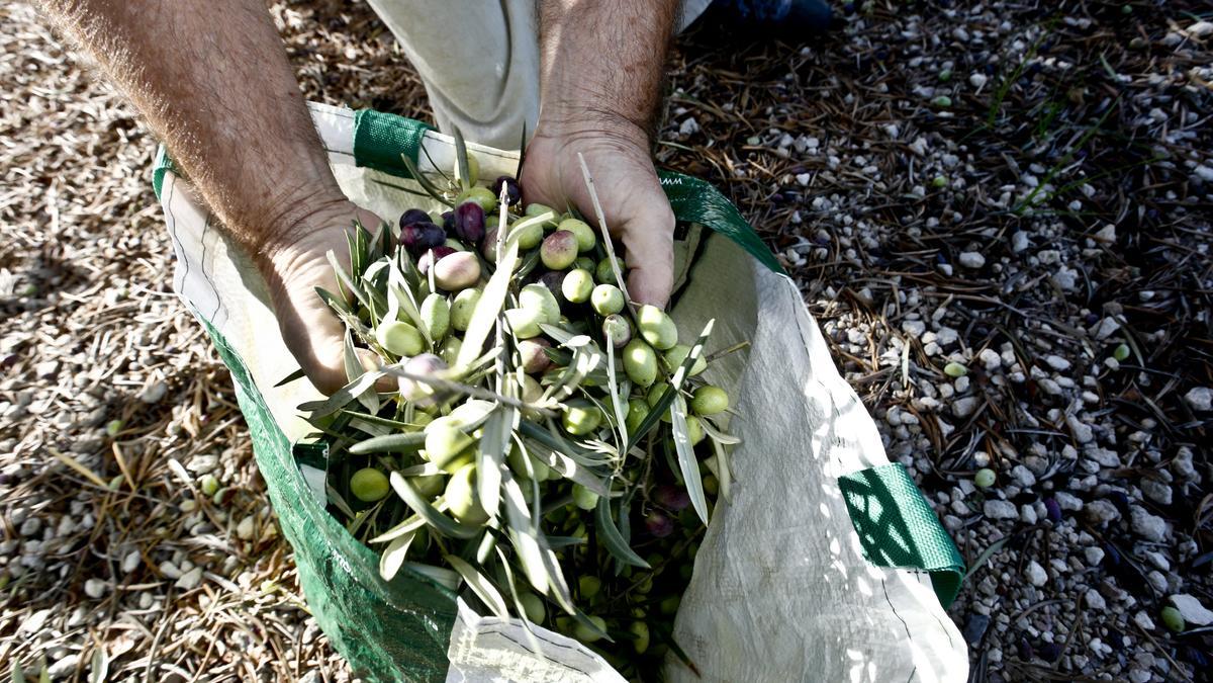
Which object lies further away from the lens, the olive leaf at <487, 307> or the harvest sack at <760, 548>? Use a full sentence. Comparing the olive leaf at <487, 307> with the harvest sack at <760, 548>, the object at greater depth is the harvest sack.
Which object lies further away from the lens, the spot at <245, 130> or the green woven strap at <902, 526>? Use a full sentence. Comparing the spot at <245, 130> with the green woven strap at <902, 526>, the object at greater depth is the spot at <245, 130>.
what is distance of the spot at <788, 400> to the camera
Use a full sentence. Along the camera's viewing axis, the spot at <788, 400> is 57 cm out.
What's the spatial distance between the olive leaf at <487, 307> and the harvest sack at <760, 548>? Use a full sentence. The actual distance between the olive leaf at <487, 307> and the harvest sack at <760, 548> is close to 22 cm.
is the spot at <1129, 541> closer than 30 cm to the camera no
